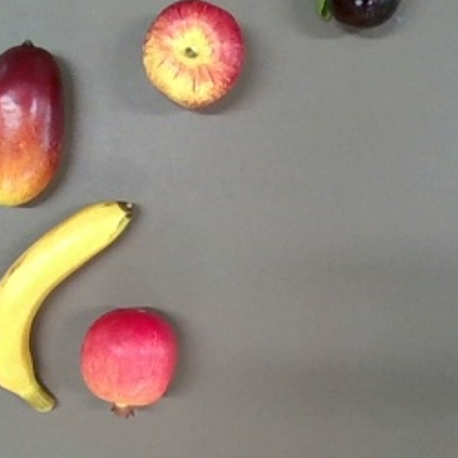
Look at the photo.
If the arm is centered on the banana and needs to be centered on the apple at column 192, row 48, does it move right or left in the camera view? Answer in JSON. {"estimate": "right"}
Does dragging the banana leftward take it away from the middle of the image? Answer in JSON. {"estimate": "yes"}
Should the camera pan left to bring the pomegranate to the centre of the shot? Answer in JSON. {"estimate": "yes"}
